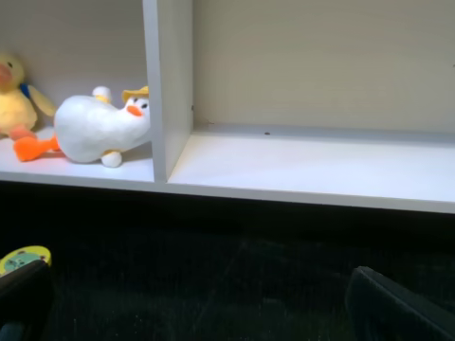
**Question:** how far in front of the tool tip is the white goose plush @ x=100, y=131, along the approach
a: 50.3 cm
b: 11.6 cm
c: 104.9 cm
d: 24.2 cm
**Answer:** d

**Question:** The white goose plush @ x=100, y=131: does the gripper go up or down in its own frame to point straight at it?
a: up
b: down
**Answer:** b

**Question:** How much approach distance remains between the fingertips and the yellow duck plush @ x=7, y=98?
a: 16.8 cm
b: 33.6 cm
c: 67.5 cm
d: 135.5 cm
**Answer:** b

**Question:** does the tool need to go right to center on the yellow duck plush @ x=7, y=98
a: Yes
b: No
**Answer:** b

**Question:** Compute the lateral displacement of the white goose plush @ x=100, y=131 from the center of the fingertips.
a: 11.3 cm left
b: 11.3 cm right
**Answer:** a

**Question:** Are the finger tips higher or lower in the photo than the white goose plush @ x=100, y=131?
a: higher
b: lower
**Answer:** b

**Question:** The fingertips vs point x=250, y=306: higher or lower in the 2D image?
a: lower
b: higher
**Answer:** b

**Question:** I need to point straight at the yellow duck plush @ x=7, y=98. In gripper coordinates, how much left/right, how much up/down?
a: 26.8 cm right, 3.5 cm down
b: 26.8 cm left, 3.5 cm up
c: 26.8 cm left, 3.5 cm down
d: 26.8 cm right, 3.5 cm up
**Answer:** c

